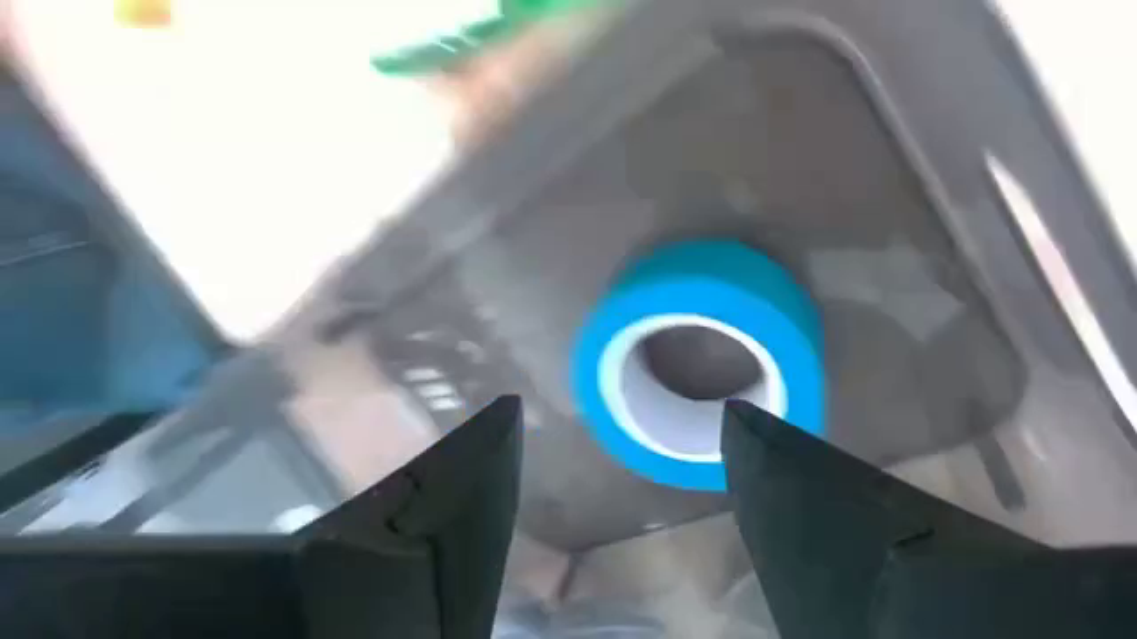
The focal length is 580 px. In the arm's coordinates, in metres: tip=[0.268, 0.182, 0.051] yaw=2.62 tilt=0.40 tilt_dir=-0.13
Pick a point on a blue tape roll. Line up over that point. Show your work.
Blue tape roll: pixel (713, 284)
Spot straight below the gripper: (666, 334)
Error right in the picture ≈ 0.010 m
Error up in the picture ≈ 0.014 m
Picture right, in the arm's axes = (cos(yaw), sin(yaw)) = (cos(2.62), sin(2.62)) = (-0.867, 0.498)
Picture up, in the arm's axes = (-sin(yaw), cos(yaw)) = (-0.498, -0.867)
Move = error right · picture right + error up · picture up = 0.010 · (-0.867, 0.498) + 0.014 · (-0.498, -0.867) = (-0.016, -0.007) m
New position = tip + move = (0.268, 0.182) + (-0.016, -0.007) = (0.252, 0.175) m
Length of the move = √((-0.016)² + (-0.007)²) = 0.017 m
Lined up already (within 0.02 m)? 0.017 < 0.02, so yes
